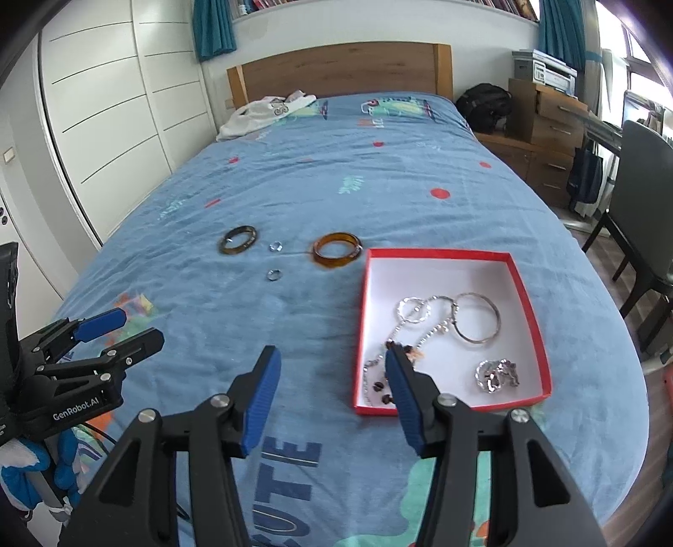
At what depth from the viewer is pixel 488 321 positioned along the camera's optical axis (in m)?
0.274

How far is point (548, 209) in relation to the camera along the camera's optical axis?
45.5cm

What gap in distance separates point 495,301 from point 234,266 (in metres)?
0.398

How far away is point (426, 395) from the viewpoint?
3.06 inches

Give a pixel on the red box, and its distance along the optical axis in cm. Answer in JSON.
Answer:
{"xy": [453, 274], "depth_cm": 33.2}

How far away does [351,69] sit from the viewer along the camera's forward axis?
4.117ft

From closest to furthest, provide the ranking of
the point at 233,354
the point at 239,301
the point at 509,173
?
the point at 233,354 → the point at 239,301 → the point at 509,173

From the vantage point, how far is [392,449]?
20.0 cm

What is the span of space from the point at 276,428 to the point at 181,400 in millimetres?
133

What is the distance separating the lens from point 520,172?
122.2 cm

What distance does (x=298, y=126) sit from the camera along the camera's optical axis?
1.097m

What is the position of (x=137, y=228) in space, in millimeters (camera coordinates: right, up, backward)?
(-605, 169, -617)

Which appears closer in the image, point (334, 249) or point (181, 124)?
point (334, 249)

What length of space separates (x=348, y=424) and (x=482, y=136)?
160.7cm

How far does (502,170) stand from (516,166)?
3.169ft

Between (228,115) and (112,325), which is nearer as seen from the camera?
(112,325)

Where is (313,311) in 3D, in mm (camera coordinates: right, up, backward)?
(-24, -35, -320)

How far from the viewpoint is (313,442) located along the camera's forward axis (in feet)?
0.708
